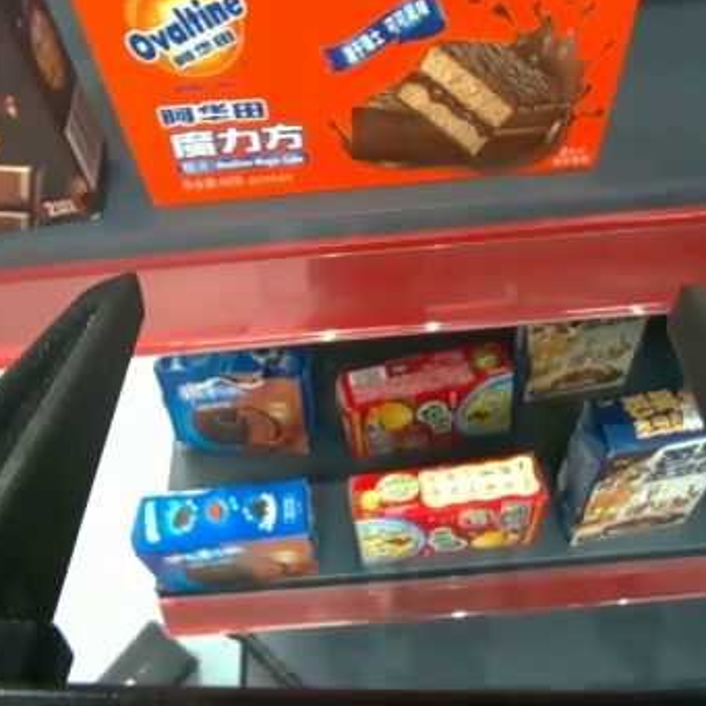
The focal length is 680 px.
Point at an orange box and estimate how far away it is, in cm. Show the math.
Position in the image: (307, 75)
Opposite edges: (106, 82), (615, 82)
Size in pixels = 615 - 106 = 509 px
Real size ≈ 15.7 cm
Distance = focal length × real size / size in pixels = 680 × 15.7 / 509 = 21.0 cm
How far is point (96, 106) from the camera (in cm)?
26.1
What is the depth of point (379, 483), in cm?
49.9
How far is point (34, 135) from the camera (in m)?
0.211
